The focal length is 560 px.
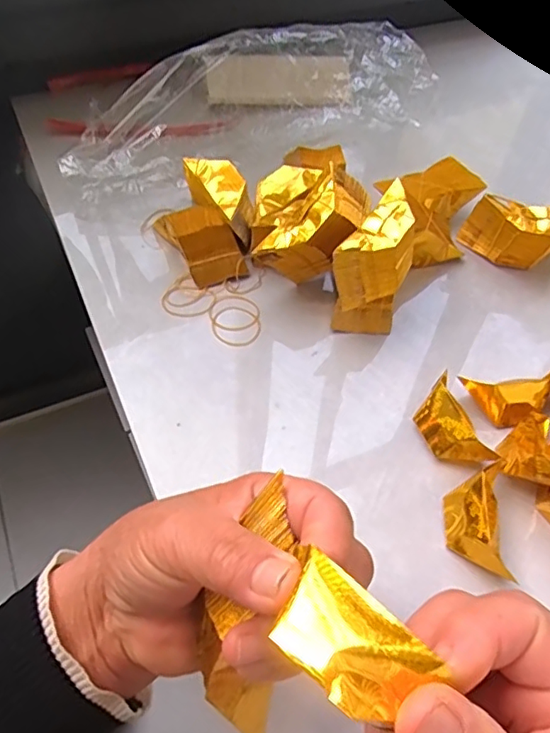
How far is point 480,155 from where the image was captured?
0.592 metres

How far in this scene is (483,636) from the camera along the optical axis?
0.544 ft

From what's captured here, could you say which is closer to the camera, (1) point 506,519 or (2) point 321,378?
(1) point 506,519

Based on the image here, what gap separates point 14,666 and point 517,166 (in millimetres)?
606

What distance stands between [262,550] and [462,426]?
0.210 meters

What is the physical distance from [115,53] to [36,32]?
9.9 cm

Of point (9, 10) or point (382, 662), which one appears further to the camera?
point (9, 10)

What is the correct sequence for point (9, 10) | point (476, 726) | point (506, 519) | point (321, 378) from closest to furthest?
point (476, 726) < point (506, 519) < point (321, 378) < point (9, 10)

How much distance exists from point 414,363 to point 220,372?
144mm

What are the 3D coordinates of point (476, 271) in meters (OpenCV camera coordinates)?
(0.173, -0.081, 0.481)

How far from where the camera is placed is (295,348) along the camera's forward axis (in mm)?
419

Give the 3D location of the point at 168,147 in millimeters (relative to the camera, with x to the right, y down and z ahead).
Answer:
(-101, -208, 532)

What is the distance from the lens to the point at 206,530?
0.199 meters

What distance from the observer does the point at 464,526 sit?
1.068ft

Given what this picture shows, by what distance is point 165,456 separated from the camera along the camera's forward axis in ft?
1.188

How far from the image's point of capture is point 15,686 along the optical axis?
231 mm

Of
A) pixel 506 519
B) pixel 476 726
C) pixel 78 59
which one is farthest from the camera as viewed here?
pixel 78 59

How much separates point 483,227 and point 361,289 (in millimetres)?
147

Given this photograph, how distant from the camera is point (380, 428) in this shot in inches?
15.08

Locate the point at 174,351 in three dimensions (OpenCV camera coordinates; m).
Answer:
(-0.075, -0.011, 0.416)

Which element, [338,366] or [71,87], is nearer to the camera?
[338,366]

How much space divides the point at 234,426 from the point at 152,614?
0.167 metres

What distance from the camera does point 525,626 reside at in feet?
0.566
